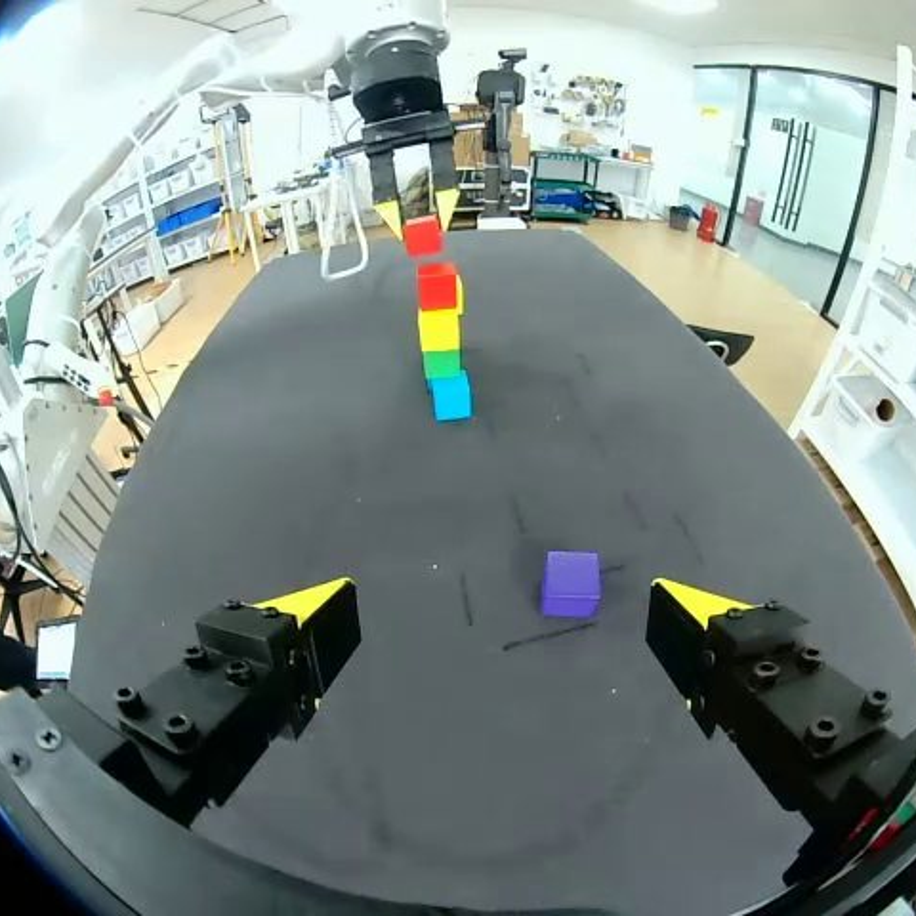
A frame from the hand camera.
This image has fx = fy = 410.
If you cut the photo vertically between the red cube at pixel x=422, y=233 and the purple cube at pixel x=571, y=573, would the purple cube at pixel x=571, y=573 be on the right-hand piece?
yes
Seen from the camera, does reaching the red cube at pixel x=422, y=233 from its right put the hand between the purple cube at pixel x=571, y=573 and the red cube at pixel x=422, y=233?
yes
